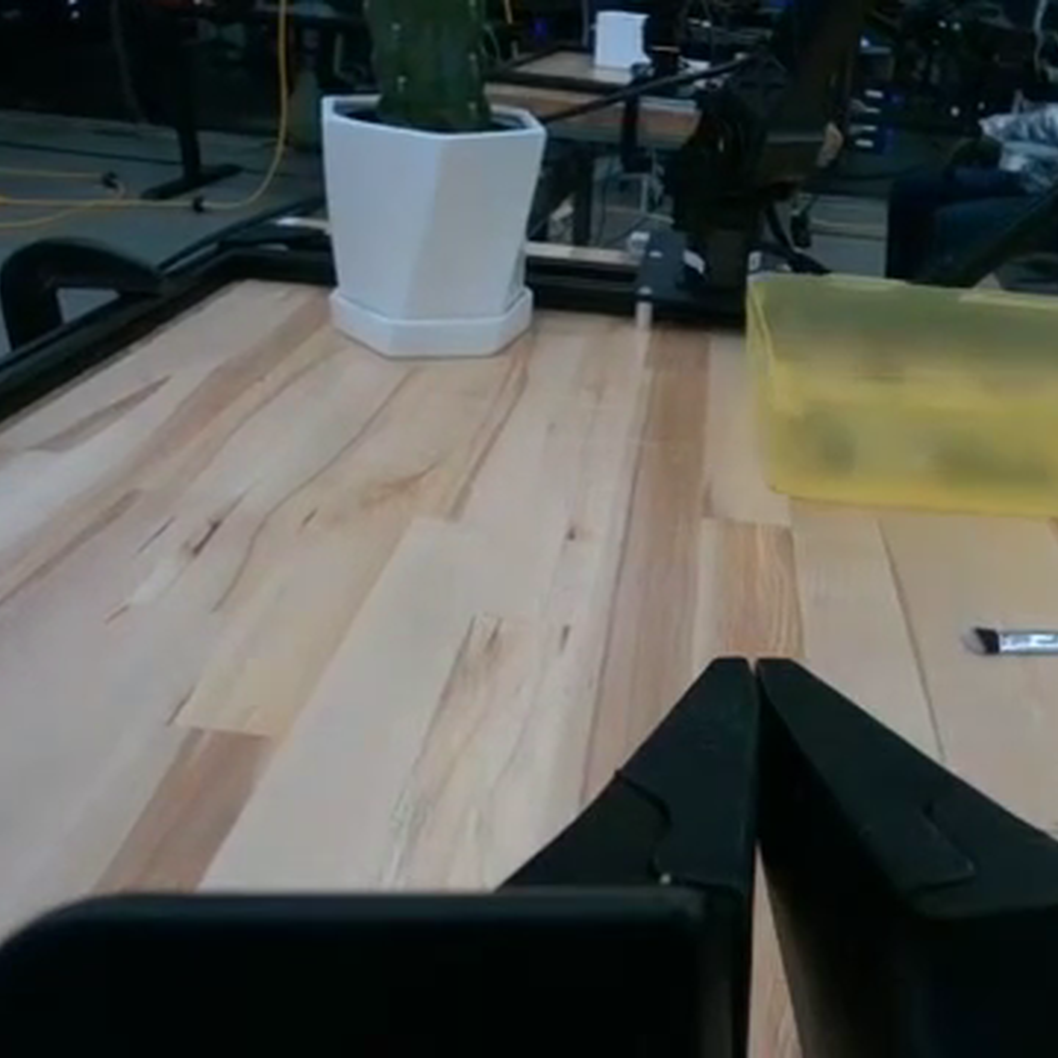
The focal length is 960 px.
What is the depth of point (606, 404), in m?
0.571
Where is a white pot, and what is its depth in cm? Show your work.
Position in the image: (424, 189)
Edges: (415, 353), (432, 134)
Apparent span = sqrt((432 - 415)^2 + (353 - 134)^2) = 220 px
Physical span ≈ 13.3 cm
Distance = focal length * physical span / apparent span = 960 * 13.3 / 220 = 58.0 cm
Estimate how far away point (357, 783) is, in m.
0.298
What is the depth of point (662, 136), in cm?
184.9
